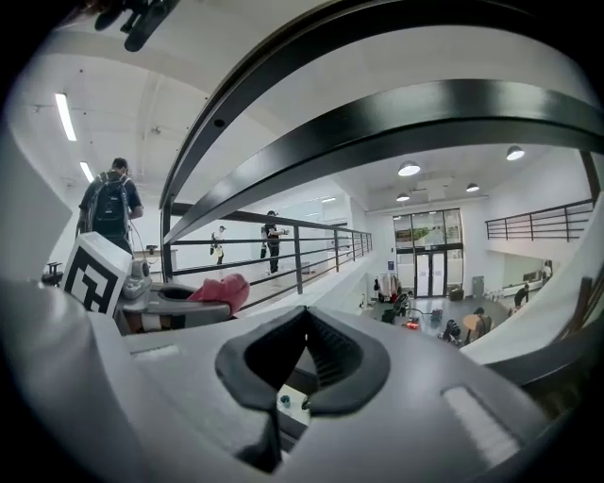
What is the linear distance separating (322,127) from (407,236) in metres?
7.575

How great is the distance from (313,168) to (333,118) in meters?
0.063

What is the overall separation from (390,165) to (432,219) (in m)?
4.045

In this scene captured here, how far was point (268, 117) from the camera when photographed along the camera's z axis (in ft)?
4.169

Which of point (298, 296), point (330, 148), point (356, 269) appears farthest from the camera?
point (356, 269)

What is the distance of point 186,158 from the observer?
0.258 m

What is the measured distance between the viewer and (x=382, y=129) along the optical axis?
116 millimetres

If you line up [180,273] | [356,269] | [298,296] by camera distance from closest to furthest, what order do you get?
[180,273] → [298,296] → [356,269]

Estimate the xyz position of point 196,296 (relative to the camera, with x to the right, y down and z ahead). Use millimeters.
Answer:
(-147, 79, 155)

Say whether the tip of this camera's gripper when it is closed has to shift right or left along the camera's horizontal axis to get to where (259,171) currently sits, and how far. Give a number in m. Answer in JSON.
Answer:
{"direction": "left", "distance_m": 0.038}

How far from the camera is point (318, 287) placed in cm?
182.3

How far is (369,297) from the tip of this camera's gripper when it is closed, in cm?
779.5

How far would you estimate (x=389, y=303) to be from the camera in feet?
19.363

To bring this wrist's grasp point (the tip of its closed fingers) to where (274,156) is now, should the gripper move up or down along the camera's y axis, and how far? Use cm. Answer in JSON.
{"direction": "up", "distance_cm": 13.0}

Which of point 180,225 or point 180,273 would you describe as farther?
point 180,273

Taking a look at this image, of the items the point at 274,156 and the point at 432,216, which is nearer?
the point at 274,156

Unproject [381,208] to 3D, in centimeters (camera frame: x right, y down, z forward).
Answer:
(361.2, -138.6, 637.2)

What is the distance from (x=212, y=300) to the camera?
0.530 ft

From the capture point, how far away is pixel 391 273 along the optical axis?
6.168m

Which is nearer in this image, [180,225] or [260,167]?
[260,167]

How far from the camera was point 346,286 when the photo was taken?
2.308 meters

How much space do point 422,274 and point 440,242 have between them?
5.689 feet

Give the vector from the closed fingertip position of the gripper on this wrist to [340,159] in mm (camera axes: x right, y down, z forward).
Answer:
(38, -125, 15)

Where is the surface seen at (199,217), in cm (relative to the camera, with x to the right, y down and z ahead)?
(-18.0, -3.4, 20.7)

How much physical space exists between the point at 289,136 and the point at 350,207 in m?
4.523

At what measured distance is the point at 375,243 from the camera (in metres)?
6.596

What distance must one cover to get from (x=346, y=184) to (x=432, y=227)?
5362 mm
